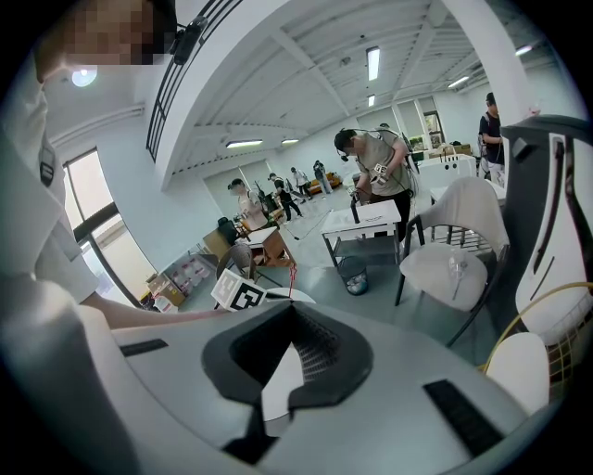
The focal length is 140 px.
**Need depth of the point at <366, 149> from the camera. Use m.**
about 1.118 m

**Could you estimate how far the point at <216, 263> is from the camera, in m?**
about 1.571 m

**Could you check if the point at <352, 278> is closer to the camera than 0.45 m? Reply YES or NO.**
NO

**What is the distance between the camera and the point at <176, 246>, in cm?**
about 293.3 cm

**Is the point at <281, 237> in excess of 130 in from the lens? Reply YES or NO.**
NO

